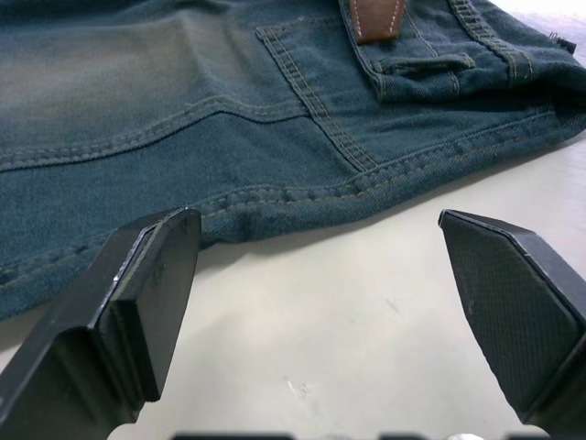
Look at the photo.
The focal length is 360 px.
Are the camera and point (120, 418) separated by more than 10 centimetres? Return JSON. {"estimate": false}
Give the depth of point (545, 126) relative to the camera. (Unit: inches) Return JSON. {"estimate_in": 7.4}
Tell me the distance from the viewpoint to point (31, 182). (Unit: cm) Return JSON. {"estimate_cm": 14.8}
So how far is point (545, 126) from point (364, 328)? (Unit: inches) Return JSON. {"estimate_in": 5.8}
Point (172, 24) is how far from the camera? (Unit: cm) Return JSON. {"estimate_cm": 21.9}
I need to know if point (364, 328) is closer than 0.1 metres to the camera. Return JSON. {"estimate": false}
